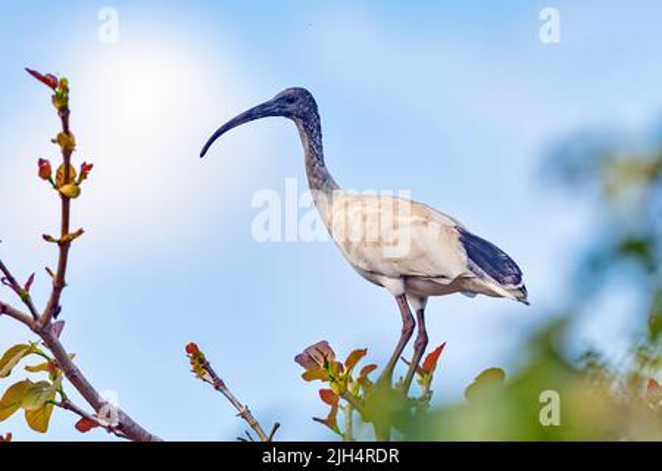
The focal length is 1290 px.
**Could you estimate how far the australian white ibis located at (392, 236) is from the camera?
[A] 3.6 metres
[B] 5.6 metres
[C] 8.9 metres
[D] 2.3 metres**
[D]

